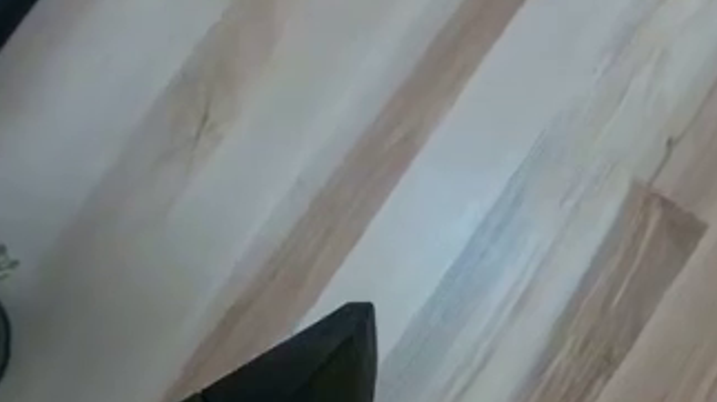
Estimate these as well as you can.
Need to know if the spot at pixel [520, 343] is further from the camera than the spot at pixel [43, 345]. Return a boolean.
Answer: false
Is the spot at pixel [385, 25] more distant from the camera than 0.28 m? Return a boolean.
Answer: true
Can you tell how far the spot at pixel [511, 207] is from the camera? Measure in meters. A rough figure will do. Answer in a sentence.
Answer: The distance from the camera to the spot at pixel [511, 207] comes out to 0.33 m.
Where along the depth axis is the spot at pixel [207, 192], counting from the camera? Measure in meters. A rough figure will do. Use a full sentence.
Answer: In camera coordinates, the spot at pixel [207, 192] has a depth of 0.37 m.
What's the camera depth reading for the spot at pixel [469, 292]? Measure in meters. A rough figure will do. Use a full sentence.
Answer: The spot at pixel [469, 292] lies at roughly 0.33 m from the camera.
how far away is the spot at pixel [473, 198] from the camera in this shot
Measure in meters. A rough figure will do. Use a full sentence.
Answer: Looking through the camera, the spot at pixel [473, 198] is about 0.33 m away.
What's the length of the vector from the spot at pixel [469, 292] to the spot at pixel [473, 198]? Measure in meters. A rough figure will do. Use a full sentence.
Answer: The actual distance between the spot at pixel [469, 292] and the spot at pixel [473, 198] is close to 0.04 m.
